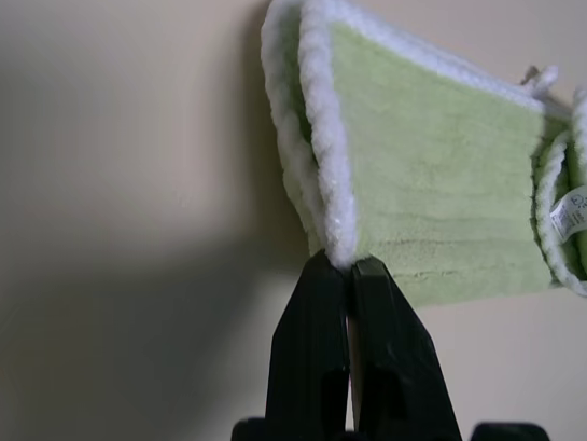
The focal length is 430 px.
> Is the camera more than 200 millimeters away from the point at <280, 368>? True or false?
False
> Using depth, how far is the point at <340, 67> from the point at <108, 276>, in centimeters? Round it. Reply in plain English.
Measured point to point, the point at <340, 67> and the point at <108, 276> are 9 centimeters apart.
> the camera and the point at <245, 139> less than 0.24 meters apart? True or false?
True
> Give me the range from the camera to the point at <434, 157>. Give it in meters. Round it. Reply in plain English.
The camera sees the point at <434, 157> at a depth of 0.16 meters.
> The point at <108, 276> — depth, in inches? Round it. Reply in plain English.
The distance between the lens and the point at <108, 276> is 5 inches.
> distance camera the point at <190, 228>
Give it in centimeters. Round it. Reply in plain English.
From where the picture was taken, the point at <190, 228> is about 14 centimeters away.
